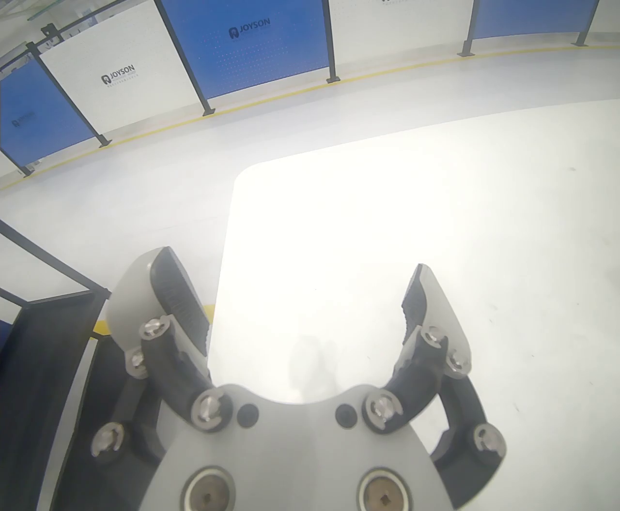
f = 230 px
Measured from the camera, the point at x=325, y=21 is 213.1 cm away.
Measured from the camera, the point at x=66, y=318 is 69.2 cm away.
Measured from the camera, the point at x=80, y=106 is 251.7 cm away.
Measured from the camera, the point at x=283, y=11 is 204.7 cm away.
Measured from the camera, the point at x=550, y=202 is 27.9 cm away.
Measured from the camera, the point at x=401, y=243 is 29.5 cm away.
